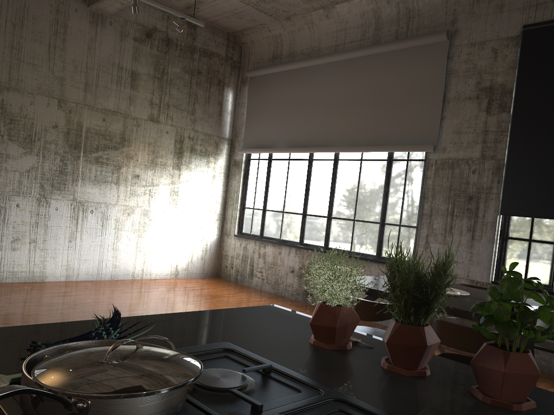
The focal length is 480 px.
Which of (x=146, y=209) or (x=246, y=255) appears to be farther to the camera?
(x=246, y=255)

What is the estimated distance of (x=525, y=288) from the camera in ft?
19.9

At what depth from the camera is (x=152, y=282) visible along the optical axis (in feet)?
29.6

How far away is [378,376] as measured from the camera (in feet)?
3.74

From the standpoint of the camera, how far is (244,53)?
10.4 metres

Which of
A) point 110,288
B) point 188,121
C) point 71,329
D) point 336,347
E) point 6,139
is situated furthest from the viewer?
point 188,121

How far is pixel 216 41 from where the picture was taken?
32.6ft

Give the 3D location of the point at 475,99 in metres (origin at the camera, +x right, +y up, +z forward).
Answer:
(2.78, 1.74, 6.73)

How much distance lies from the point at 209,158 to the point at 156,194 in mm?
1458

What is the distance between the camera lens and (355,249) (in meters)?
8.16

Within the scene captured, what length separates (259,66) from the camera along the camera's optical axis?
33.0 ft

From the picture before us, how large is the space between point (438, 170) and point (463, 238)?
3.50 ft

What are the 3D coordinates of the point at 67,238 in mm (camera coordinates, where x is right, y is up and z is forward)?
(-3589, -268, 8231)

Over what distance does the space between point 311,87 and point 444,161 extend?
309 centimetres

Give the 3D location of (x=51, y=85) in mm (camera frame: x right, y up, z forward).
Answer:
(-3670, 2239, 7809)

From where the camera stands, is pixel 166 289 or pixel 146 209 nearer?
pixel 166 289

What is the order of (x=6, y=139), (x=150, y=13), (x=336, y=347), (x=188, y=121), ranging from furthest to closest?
(x=188, y=121) → (x=150, y=13) → (x=6, y=139) → (x=336, y=347)

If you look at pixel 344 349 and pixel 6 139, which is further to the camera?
pixel 6 139

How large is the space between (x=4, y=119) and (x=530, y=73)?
7.59m

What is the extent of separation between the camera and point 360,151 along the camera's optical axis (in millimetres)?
7903

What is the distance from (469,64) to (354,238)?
3.19 m

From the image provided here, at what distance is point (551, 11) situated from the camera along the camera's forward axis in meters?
6.09

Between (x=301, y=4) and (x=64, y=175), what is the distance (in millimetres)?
5052
